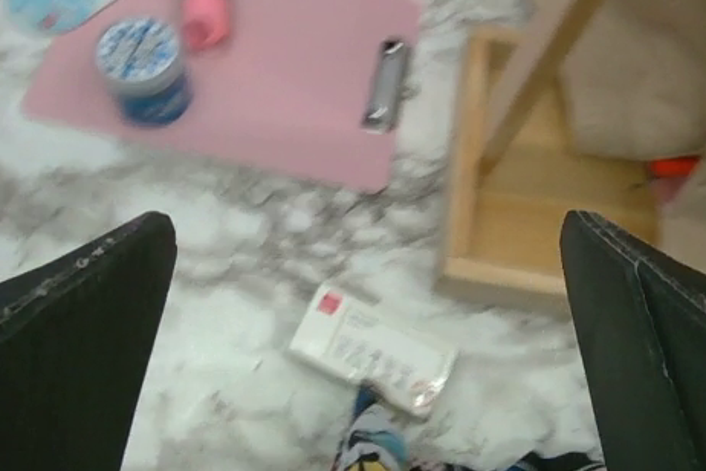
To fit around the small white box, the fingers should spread 0.050 metres.
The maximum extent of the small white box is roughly 0.109 metres.
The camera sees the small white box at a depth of 0.463 metres.
